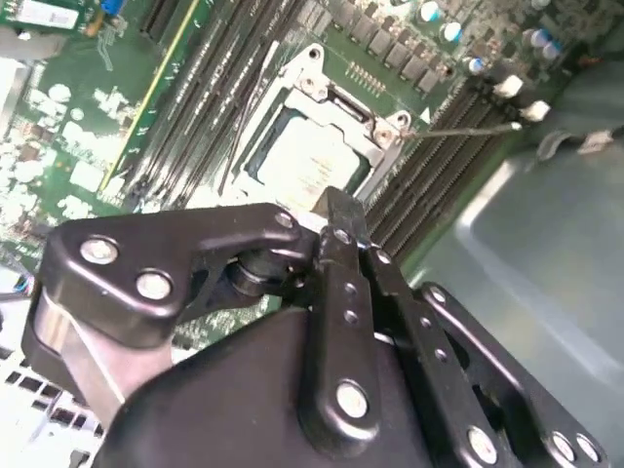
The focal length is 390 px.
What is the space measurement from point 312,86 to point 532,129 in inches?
4.92

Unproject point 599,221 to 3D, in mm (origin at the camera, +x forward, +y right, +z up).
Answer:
(154, 116, 4)

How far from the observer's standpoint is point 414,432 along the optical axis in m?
0.073

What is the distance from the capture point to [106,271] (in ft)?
0.221

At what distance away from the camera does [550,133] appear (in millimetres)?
199

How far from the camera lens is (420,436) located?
73mm

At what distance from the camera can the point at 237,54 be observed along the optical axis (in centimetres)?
18.4

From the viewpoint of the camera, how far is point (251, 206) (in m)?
0.114

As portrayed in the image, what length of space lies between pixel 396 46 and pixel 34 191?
0.202 m

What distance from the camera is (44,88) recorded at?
18.5 centimetres

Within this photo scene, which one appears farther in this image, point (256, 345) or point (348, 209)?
point (348, 209)

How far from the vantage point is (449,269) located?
21.5 centimetres

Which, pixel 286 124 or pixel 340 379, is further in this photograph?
pixel 286 124

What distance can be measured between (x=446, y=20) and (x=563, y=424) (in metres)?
0.177

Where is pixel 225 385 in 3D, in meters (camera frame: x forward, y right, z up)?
(0.063, -0.014, -0.025)

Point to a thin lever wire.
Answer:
(468, 131)

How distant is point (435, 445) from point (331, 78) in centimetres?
17.0
